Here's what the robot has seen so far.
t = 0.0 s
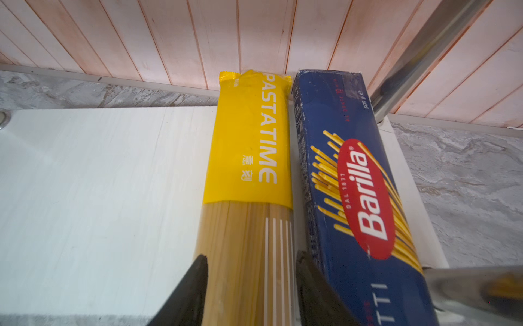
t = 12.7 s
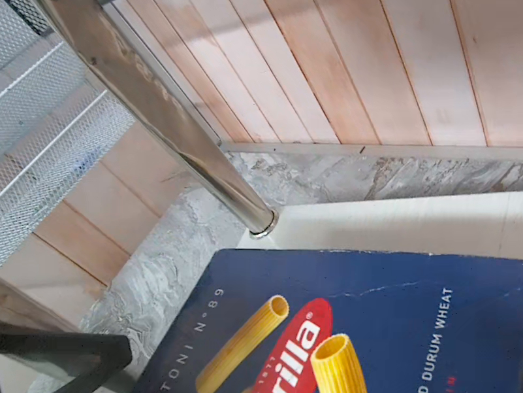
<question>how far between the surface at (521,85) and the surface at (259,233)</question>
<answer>around 25.7 cm</answer>
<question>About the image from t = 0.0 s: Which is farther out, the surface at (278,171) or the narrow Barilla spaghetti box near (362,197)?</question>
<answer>the surface at (278,171)</answer>
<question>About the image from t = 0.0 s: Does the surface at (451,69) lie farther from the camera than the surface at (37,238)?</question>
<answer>yep</answer>
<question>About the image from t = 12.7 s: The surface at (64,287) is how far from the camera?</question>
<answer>around 69.2 cm</answer>
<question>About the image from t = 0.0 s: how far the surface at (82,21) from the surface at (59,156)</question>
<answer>around 24.1 cm</answer>
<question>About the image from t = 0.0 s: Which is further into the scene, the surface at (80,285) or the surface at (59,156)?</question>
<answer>the surface at (59,156)</answer>
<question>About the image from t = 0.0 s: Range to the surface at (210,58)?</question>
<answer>around 31.1 cm</answer>
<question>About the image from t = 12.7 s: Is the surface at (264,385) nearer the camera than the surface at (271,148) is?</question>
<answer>yep</answer>
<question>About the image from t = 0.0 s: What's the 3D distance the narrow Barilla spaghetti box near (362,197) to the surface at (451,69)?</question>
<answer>around 27.3 cm</answer>
